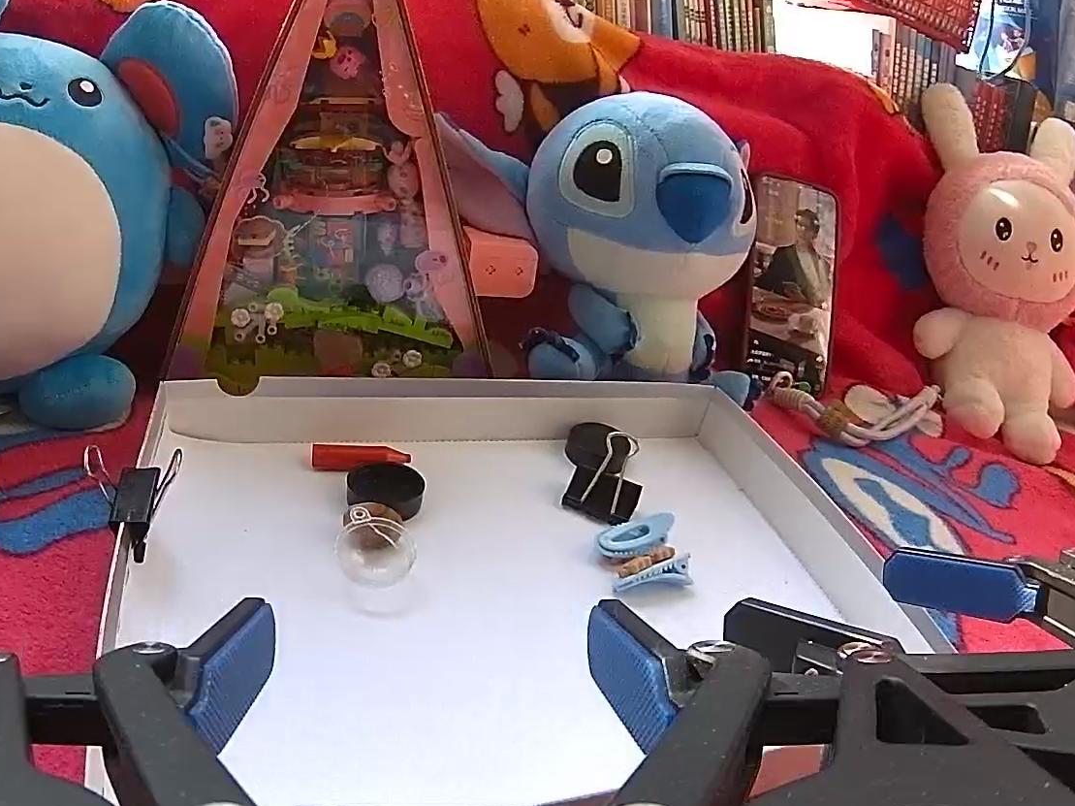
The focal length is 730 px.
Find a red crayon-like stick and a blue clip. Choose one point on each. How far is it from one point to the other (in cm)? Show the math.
Red crayon-like stick: pixel (334, 458), depth ≈ 32.9 cm
Blue clip: pixel (636, 536), depth ≈ 30.4 cm
Offset across the image ≈ 13.7 cm
Depth offset = 32.9 - 30.4 = 2.5 cm
Distance = √(offset across the image² + depth offset²) = √(13.7² + 2.5²) = 13.9 cm
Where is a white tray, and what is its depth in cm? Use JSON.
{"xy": [453, 698], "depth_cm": 23.1}
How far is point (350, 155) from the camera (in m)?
0.34
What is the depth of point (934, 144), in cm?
48.6
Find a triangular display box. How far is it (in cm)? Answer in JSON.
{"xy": [334, 270], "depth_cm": 36.9}
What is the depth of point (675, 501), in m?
0.34
